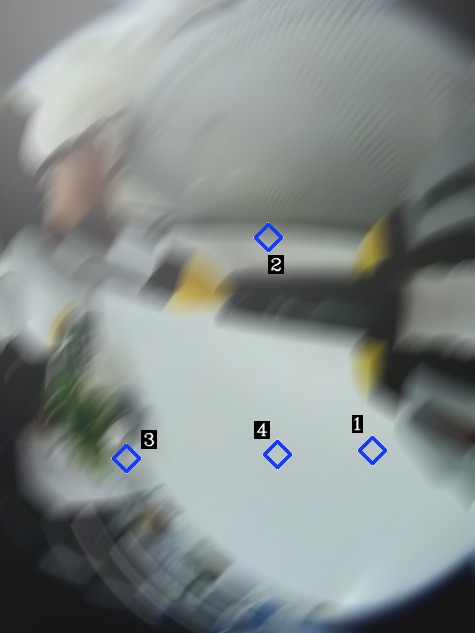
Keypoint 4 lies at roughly 16.7 cm from the camera.
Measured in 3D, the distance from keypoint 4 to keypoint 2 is 20.6 cm.
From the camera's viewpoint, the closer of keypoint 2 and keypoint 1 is keypoint 1.
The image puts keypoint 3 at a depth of 84.2 cm.
